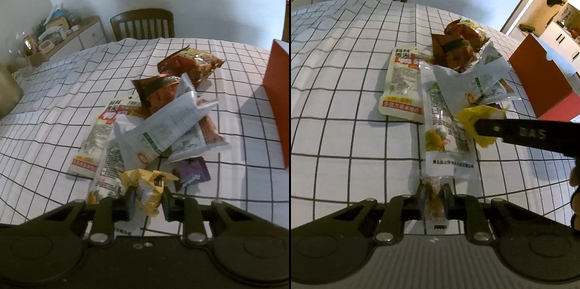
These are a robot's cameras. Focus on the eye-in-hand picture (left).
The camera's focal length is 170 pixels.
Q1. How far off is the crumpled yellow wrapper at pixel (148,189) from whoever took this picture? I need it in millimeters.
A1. ~125 millimeters

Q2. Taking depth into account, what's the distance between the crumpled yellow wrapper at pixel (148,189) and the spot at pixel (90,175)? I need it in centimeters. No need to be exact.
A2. ~12 centimeters

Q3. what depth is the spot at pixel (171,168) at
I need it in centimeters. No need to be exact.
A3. ~21 centimeters

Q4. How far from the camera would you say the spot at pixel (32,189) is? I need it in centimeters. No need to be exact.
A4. ~23 centimeters

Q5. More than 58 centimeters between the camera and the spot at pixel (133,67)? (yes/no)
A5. no

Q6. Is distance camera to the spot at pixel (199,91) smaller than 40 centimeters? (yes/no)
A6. yes

